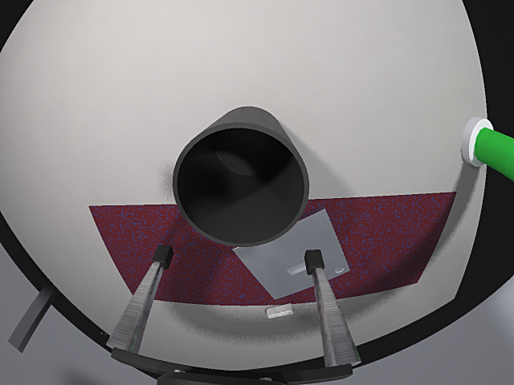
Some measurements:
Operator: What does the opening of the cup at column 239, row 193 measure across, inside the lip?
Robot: 3 inches.
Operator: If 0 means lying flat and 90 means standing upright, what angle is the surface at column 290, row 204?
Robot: 90°.
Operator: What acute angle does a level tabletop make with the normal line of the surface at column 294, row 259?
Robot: 90°.
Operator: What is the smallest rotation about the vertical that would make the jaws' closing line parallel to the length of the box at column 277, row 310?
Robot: 22°.
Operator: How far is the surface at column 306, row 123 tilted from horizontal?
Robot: 0°.
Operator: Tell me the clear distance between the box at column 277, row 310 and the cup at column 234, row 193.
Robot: 11 inches.
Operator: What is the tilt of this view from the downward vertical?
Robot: 26°.
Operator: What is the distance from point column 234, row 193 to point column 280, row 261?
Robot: 6 inches.
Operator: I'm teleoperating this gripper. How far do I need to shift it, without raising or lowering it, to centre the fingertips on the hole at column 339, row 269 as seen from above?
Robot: 9 inches.
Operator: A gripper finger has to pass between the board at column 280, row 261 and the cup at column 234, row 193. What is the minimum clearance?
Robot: 3 inches.
